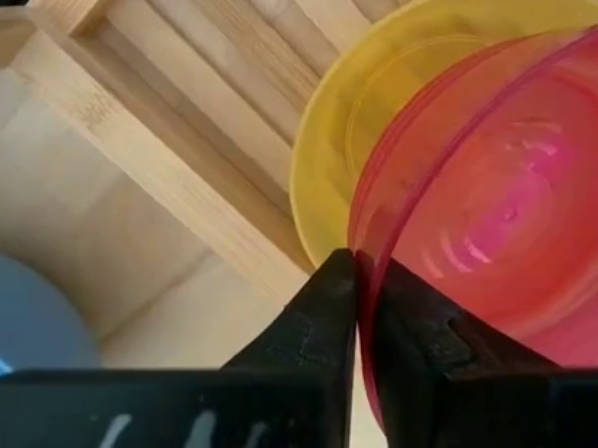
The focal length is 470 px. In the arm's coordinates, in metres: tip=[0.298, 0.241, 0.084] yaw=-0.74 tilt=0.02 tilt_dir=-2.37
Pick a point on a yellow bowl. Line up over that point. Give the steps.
Yellow bowl: pixel (349, 114)
Spot straight below the gripper: (352, 175)
Offset right in the picture ~ -0.001 m
Offset up in the picture ~ 0.022 m
Picture right, in the arm's axes = (cos(yaw), sin(yaw)) = (cos(-0.74), sin(-0.74)) = (0.738, -0.674)
Picture up, in the arm's axes = (-sin(yaw), cos(yaw)) = (0.674, 0.738)
Move = offset right * picture right + offset up * picture up = -0.001 * (0.738, -0.674) + 0.022 * (0.674, 0.738) = (0.014, 0.017) m
Target = tip + move = (0.298, 0.241) + (0.014, 0.017) = (0.312, 0.258) m
Distance to move = sqrt(0.014**2 + 0.017**2) = 0.022 m
Lined up already (within 0.02 m)? 0.022 >= 0.02, so no
